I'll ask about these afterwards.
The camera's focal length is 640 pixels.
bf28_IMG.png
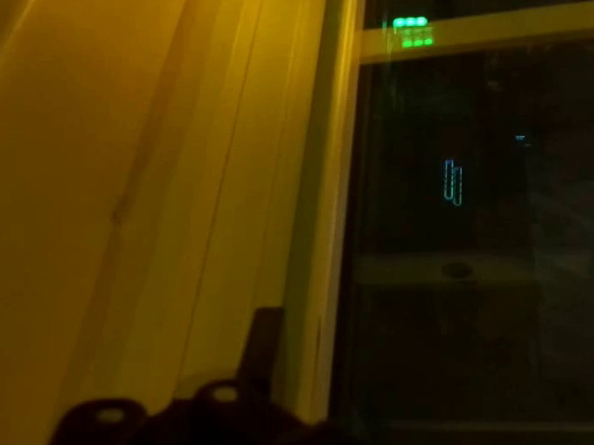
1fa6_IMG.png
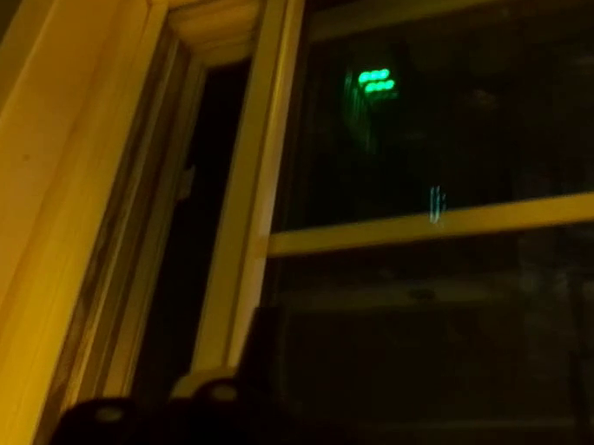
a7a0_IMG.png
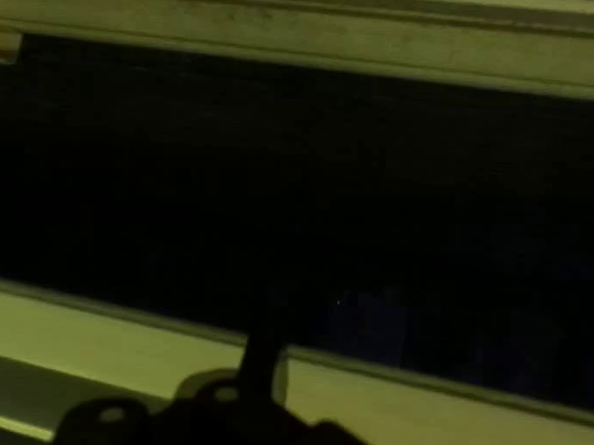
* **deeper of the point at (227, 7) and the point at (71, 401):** point at (227, 7)
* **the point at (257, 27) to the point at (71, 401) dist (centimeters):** 13.9
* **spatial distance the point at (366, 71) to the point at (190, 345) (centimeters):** 11.3
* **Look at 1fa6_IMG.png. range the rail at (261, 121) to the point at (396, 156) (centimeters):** 11.1
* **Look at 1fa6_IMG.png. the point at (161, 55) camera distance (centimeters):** 57.1
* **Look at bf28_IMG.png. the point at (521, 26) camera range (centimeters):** 25.3
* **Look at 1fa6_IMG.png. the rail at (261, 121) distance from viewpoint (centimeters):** 48.6
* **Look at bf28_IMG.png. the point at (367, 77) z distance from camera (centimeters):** 26.5
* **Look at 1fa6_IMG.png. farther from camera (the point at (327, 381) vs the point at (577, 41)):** point at (577, 41)
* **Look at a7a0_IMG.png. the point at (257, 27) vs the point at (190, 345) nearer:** point at (190, 345)
